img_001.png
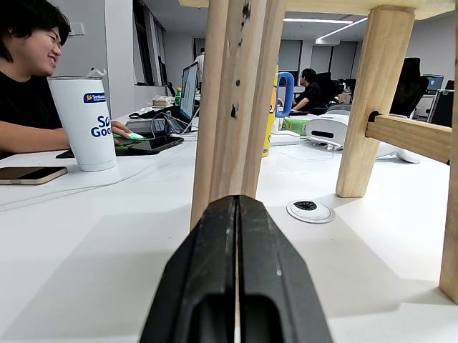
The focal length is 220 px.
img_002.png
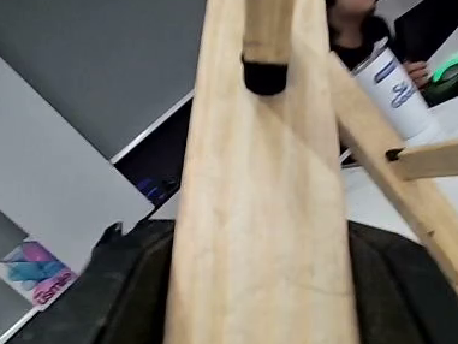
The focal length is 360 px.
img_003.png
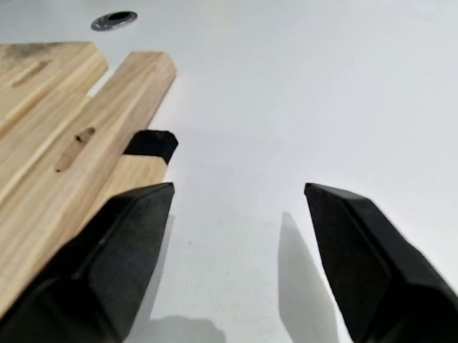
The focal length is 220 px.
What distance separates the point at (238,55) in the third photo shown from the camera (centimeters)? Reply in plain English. The camera is separated from the point at (238,55) in the third photo shown by 19.6 cm.
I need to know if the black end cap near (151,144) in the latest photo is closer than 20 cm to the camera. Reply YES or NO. YES
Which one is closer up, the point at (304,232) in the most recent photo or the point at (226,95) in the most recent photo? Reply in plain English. Looking at the point at (304,232) in the most recent photo and the point at (226,95) in the most recent photo, the camera sits closer to the point at (304,232) in the most recent photo.
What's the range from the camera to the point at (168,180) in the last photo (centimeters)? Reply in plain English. The camera sees the point at (168,180) in the last photo at a depth of 12.5 cm.
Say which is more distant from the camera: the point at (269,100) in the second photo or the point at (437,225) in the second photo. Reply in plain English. Looking at the point at (269,100) in the second photo and the point at (437,225) in the second photo, the one further back is the point at (437,225) in the second photo.
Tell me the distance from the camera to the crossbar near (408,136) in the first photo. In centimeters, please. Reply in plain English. The camera's distance to the crossbar near (408,136) in the first photo comes out to 20.5 cm.
